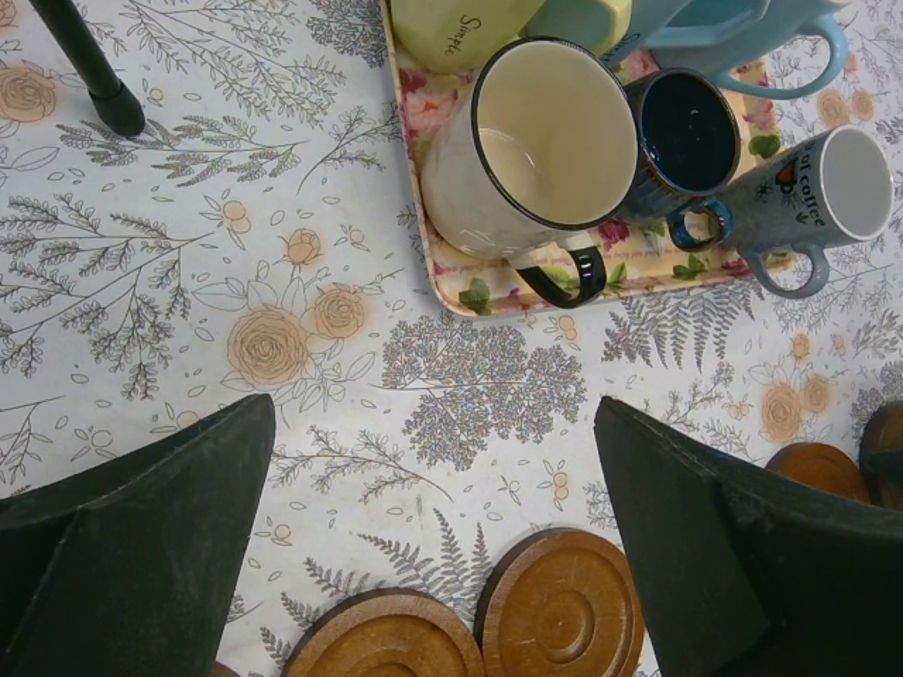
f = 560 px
To push the shiny black curved handle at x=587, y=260 off the nearer of the photo's left and right edges, which side of it do I poke, right or left? Left.
Exchanging the shiny black curved handle with the grey-blue cup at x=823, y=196, does the grey-blue cup travel toward the image's left or right side? Left.
Taking rightward in the camera view as positive, is the sideways position of the grey-blue cup minus that of the gripper positive or negative? Positive.
